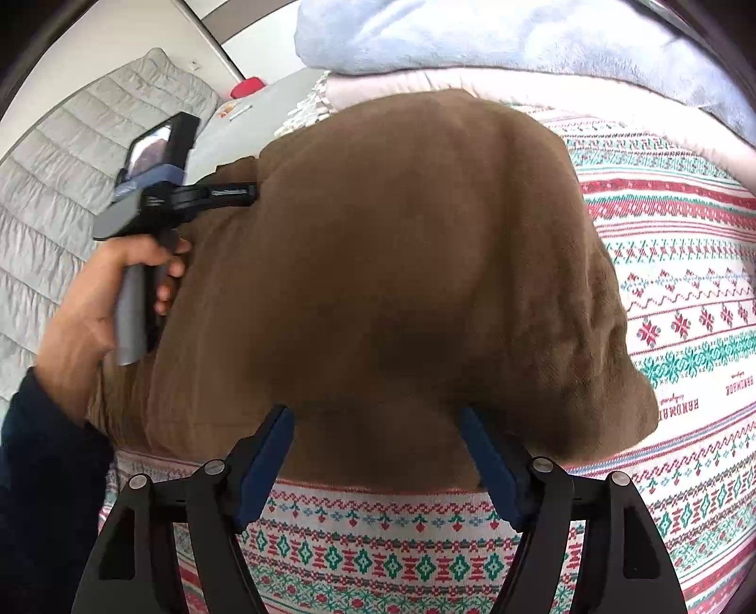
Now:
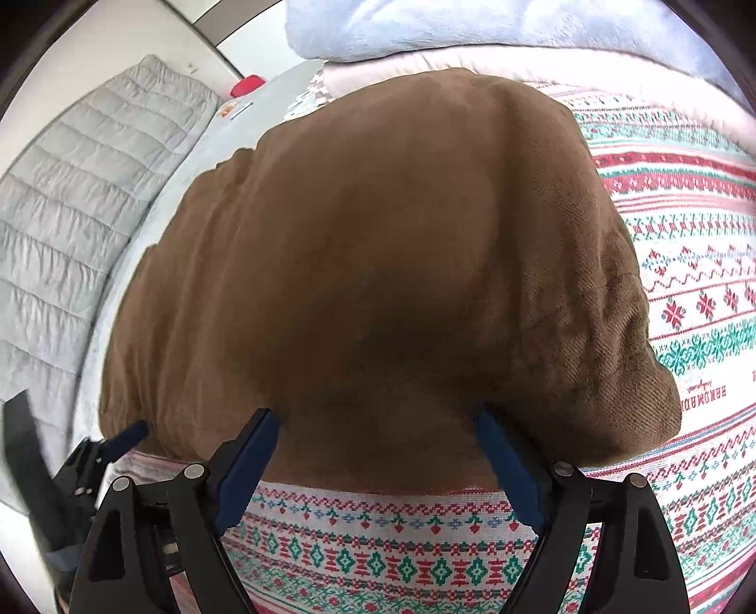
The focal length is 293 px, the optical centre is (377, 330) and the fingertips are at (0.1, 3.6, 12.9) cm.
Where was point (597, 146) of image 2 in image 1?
[585, 172]
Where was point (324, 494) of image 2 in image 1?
[313, 493]
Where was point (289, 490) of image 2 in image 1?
[279, 489]
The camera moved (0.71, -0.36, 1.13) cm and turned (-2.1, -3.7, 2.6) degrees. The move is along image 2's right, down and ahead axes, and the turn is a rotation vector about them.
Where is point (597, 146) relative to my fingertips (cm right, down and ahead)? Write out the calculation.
Same point in image 1: (585, 172)
Lens distortion: too large to triangulate
Depth by eye ≈ 14.8 cm
Right of the camera ≈ 17.6 cm
Down from the camera ≈ -14.8 cm
Offset = (right, down, depth) - fingertips = (17.6, -14.8, 14.8) - (0.1, 3.6, 12.9) = (17.5, -18.4, 1.9) cm
Is that point where the fingertips would close? no
